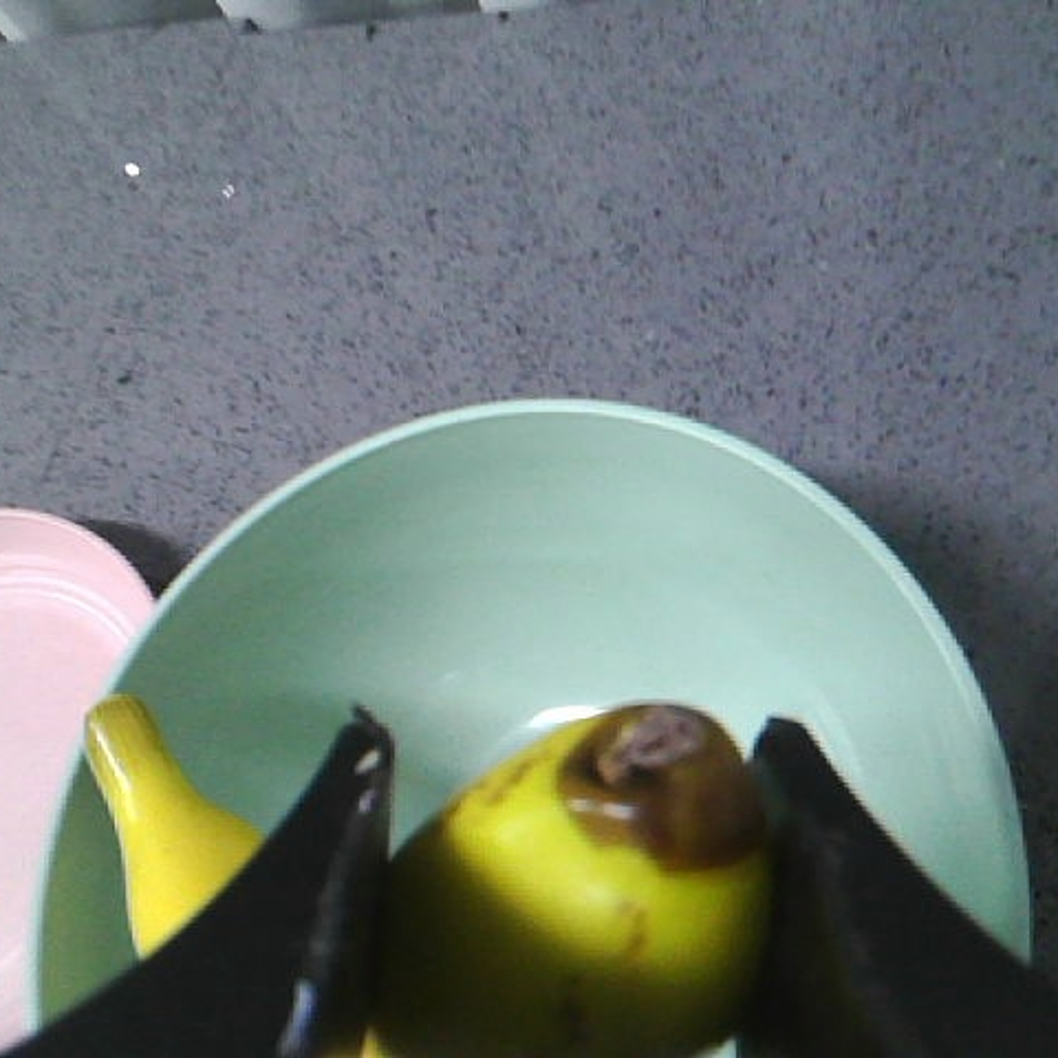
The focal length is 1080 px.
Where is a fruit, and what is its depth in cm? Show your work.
Position in the image: (574, 913)
Edge pixels: (389, 880), (768, 880)
Size in the image = 768 − 389 = 379 px
True size ≈ 3.1 cm
Distance from the camera = focal length × true size / size in the image = 1080 × 3.1 / 379 = 8.8 cm
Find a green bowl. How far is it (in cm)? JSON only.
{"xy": [497, 571], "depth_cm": 29.1}
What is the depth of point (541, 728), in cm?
30.1
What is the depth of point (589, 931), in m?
0.077
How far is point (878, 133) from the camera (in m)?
0.379
